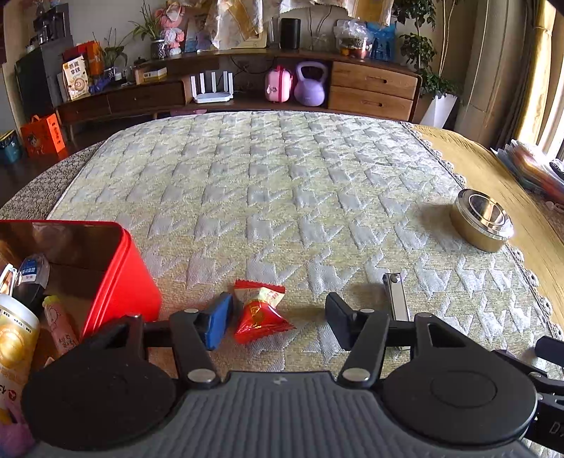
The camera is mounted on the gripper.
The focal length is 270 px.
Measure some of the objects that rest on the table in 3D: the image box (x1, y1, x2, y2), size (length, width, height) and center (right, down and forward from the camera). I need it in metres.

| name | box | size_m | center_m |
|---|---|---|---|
| red candy wrapper | [234, 280, 294, 344] | [0.048, 0.031, 0.024] | [-0.012, 0.046, 0.152] |

